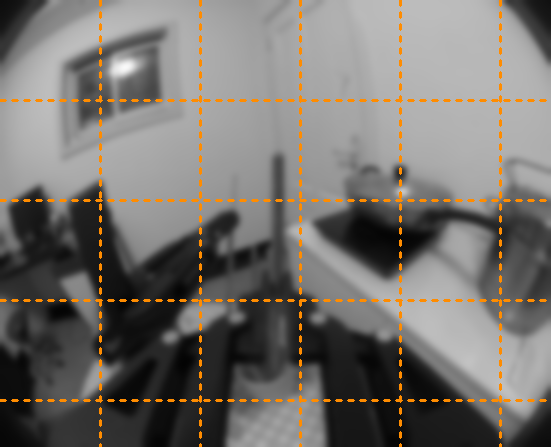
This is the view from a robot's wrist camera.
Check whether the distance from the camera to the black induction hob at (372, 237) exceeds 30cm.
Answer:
Yes.
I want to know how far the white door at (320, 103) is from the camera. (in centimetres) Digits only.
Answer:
100.4
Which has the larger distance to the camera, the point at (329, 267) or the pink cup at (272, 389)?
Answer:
point at (329, 267)
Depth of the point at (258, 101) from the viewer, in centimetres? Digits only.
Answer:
144.4
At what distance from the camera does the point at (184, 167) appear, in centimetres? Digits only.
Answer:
141.6
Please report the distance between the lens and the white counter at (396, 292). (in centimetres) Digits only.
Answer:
36.1
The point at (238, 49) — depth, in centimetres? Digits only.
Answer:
121.4
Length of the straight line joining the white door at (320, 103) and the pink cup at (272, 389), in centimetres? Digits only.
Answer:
119.9
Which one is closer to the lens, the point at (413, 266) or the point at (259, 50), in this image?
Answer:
point at (413, 266)
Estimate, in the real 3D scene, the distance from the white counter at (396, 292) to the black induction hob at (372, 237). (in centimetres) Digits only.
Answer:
16.1
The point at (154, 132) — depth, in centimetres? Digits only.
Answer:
123.5
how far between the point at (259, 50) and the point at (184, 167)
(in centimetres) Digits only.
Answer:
111.7
